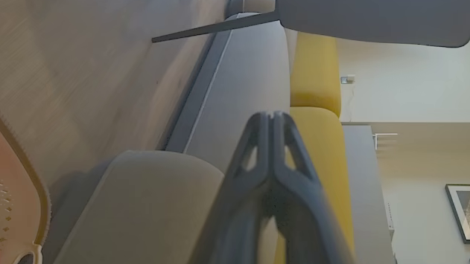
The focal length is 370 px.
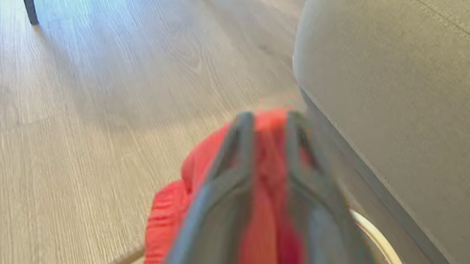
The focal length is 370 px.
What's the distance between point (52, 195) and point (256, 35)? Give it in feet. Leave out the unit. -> 1.7
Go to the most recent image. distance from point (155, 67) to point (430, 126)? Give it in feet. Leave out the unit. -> 1.8
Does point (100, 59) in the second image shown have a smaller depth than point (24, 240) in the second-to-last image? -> No
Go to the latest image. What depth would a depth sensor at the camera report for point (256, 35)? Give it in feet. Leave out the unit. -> 2.7
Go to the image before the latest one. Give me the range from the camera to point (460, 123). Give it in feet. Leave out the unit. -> 7.7
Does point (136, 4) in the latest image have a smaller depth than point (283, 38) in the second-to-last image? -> Yes
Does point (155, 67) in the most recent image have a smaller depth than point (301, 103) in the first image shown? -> Yes
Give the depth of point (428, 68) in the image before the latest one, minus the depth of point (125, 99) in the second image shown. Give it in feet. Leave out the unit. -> 6.8
